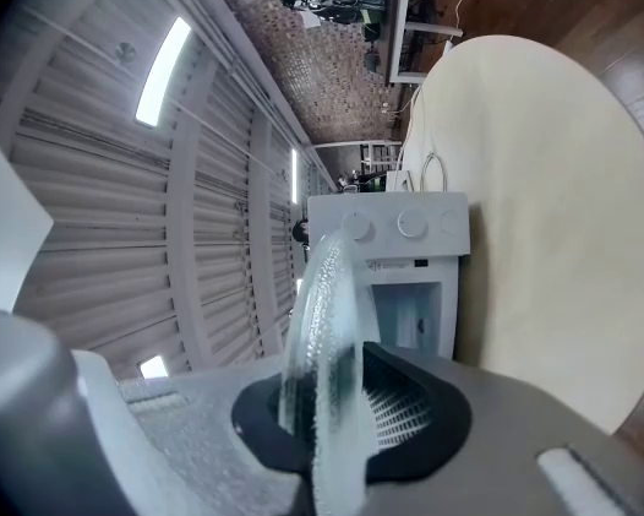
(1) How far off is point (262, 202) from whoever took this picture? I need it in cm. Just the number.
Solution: 298.6
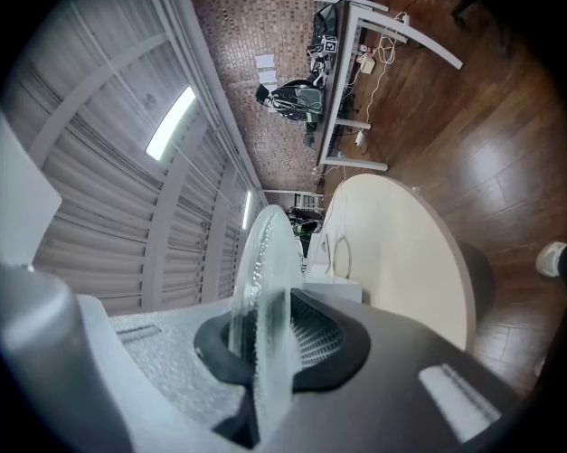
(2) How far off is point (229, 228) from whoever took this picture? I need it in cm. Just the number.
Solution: 392.2
